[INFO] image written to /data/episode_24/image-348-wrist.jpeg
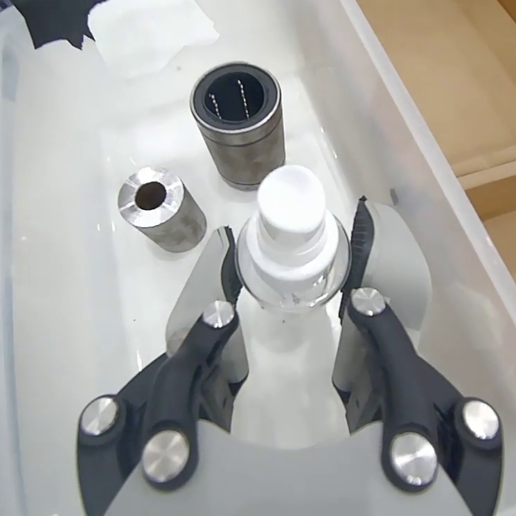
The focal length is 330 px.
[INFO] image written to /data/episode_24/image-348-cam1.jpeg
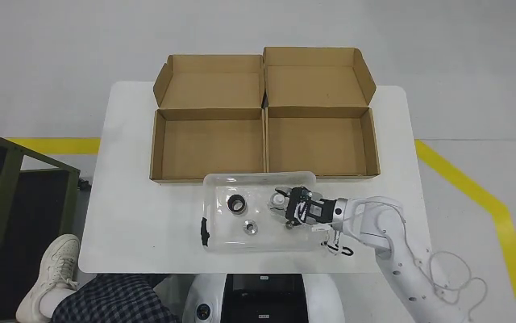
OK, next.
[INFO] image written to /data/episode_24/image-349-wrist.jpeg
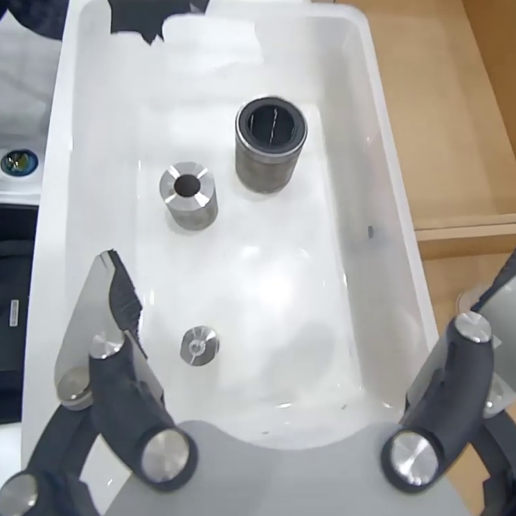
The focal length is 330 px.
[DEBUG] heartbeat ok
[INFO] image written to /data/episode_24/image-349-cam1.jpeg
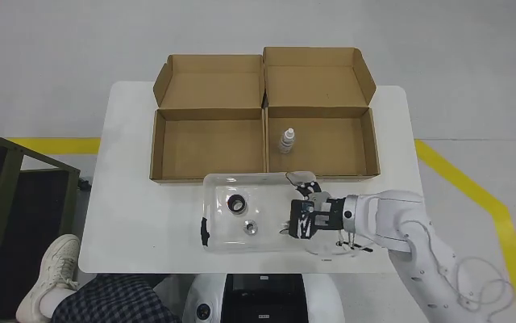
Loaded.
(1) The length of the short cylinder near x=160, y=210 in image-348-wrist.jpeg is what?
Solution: 2.3 in.
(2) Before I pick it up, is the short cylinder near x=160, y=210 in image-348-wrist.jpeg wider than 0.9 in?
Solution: Yes.
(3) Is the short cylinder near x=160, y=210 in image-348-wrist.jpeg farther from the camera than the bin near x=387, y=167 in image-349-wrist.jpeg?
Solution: No.
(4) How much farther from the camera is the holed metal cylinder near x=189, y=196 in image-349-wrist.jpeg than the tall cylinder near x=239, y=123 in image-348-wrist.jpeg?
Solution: 2.7 in.
